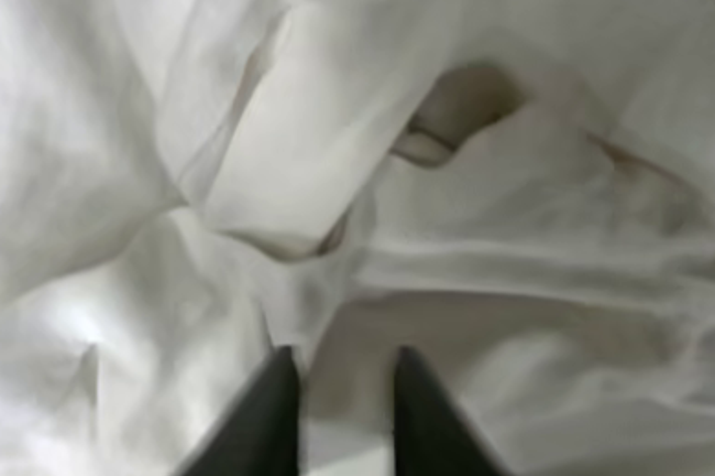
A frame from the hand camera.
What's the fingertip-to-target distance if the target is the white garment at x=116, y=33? 6.7 centimetres
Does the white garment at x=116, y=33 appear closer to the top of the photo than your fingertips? yes
